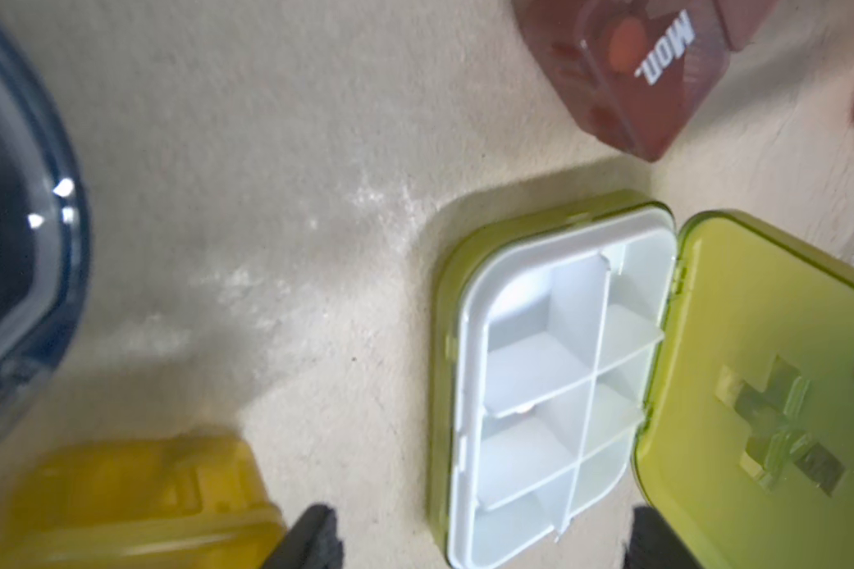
how much to nudge the hand left or right for the yellow-green lid Estimate: 7.8 cm right.
In gripper-forward terms, how far away is the yellow-green lid from the tips? Close to 3.7 cm.
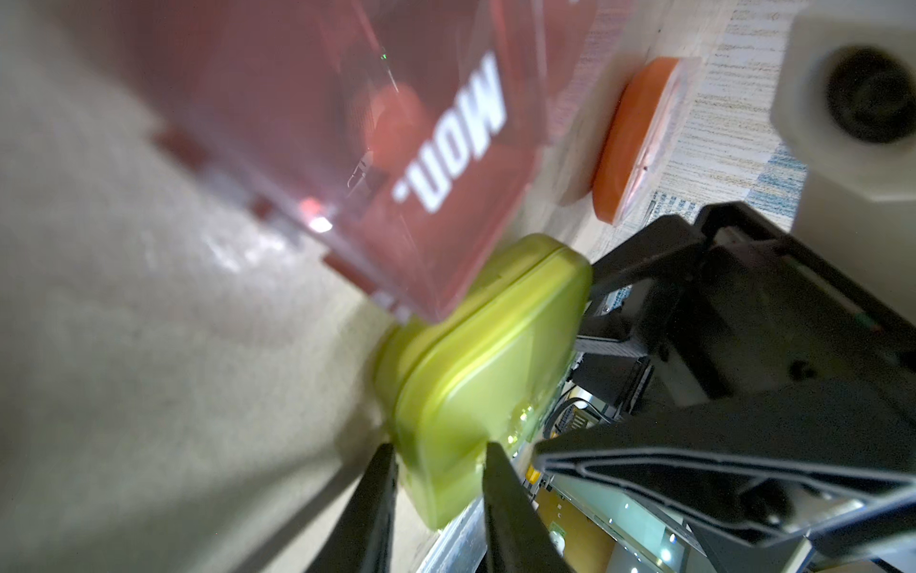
how much to nudge the hand left or right for the yellow-green lid Estimate: 0.5 cm right.
